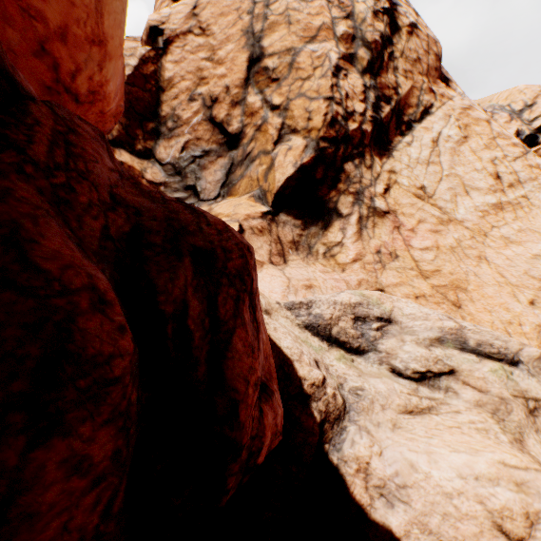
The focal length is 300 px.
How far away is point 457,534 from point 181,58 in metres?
21.5

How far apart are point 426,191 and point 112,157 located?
15.8 m

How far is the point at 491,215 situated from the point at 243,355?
17421 mm

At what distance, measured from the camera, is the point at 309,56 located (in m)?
15.4

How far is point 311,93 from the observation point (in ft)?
48.5

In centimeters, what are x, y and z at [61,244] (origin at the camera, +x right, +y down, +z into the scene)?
(-117, -14, 166)

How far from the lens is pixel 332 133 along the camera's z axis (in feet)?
46.3

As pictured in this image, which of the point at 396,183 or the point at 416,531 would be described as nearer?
the point at 416,531

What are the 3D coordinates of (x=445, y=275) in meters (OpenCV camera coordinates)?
(7.15, 0.23, 12.79)

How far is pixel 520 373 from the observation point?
5.97 m

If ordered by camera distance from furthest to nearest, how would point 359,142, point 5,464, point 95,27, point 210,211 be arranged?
point 359,142, point 210,211, point 95,27, point 5,464

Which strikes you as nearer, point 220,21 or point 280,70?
point 280,70

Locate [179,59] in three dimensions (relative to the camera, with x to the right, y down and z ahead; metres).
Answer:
(-5.10, -11.66, 17.10)

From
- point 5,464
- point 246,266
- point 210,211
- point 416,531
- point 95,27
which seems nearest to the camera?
point 5,464

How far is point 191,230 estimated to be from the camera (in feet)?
9.80

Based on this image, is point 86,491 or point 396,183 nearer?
point 86,491

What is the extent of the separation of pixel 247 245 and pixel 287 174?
11.0 m

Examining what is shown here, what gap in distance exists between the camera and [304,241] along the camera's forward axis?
1376 cm

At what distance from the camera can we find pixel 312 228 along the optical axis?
47.0ft

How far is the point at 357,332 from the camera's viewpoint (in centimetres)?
722

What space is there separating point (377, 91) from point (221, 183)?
9501 millimetres

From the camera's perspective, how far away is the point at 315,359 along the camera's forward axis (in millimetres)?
6379

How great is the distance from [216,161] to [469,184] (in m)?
13.2
